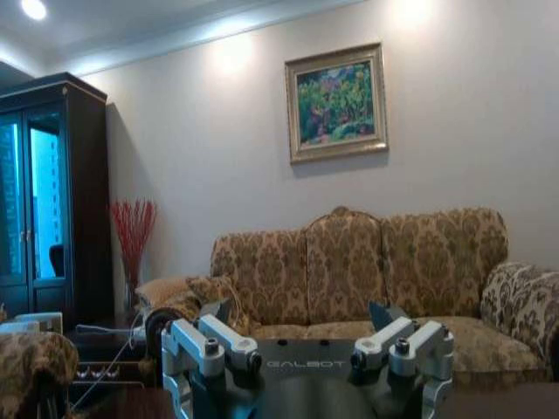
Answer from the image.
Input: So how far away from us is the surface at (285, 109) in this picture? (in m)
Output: It's 2.42 meters away.
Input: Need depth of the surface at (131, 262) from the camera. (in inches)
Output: Looks like 97 inches.
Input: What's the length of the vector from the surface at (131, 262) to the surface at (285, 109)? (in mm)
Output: The distance is about 1662 millimeters.
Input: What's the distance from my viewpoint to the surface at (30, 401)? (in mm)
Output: About 1126 millimeters from the camera.
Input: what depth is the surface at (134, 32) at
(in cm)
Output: Roughly 271 centimeters.
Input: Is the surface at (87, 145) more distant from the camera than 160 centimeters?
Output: yes
